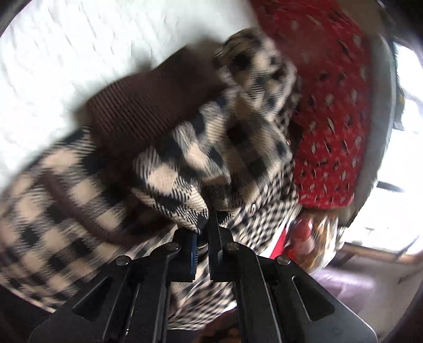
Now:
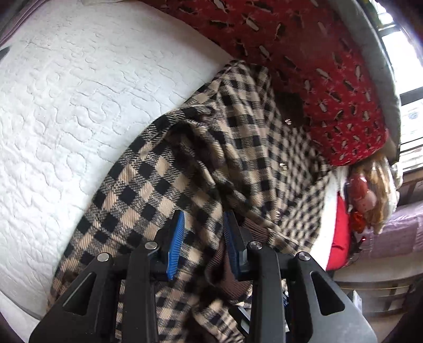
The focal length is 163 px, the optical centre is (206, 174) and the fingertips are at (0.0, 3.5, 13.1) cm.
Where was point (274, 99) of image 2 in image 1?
[290, 120]
